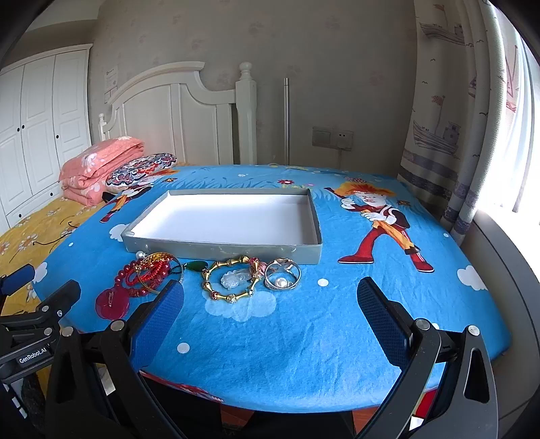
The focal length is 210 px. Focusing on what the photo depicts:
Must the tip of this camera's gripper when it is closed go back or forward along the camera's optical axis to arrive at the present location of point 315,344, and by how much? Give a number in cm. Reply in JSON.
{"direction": "forward", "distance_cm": 3.4}

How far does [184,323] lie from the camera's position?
0.596 ft

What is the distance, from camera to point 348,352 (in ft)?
0.502

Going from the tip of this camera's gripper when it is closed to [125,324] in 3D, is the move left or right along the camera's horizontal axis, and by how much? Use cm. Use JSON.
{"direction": "left", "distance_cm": 5.9}

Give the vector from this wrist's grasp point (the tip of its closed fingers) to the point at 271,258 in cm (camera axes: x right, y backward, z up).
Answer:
(-0.2, -12.2, -0.6)

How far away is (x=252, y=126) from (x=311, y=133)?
0.266 meters

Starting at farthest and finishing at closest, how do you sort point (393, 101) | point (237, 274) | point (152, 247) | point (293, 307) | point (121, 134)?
point (121, 134)
point (393, 101)
point (152, 247)
point (237, 274)
point (293, 307)

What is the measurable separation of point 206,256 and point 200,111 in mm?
936

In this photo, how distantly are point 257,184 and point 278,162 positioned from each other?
511 millimetres

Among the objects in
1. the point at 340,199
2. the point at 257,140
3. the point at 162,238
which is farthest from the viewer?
the point at 257,140

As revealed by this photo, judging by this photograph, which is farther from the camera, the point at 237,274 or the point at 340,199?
the point at 340,199

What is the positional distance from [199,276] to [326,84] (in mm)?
864

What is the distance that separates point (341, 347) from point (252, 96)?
949 millimetres

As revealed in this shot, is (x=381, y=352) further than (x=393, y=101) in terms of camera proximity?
No

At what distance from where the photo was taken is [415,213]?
14.70 inches

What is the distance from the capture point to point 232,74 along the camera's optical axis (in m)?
0.811

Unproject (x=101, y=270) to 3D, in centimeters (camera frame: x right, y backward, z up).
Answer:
(-26.0, -23.2, -7.3)

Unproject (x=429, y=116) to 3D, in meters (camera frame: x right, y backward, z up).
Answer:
(0.443, -0.401, 0.299)

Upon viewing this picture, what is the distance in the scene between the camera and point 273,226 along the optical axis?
0.329 m

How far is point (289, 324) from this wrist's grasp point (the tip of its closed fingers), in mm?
84

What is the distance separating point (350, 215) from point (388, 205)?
12.2 cm

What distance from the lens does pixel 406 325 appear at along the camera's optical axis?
0.062 metres

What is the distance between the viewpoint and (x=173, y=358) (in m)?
0.145

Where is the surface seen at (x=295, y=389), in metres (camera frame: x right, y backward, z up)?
(0.019, -0.127, -0.133)

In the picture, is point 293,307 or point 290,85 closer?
point 293,307

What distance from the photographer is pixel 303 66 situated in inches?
27.59

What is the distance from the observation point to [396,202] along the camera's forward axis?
41.5 cm
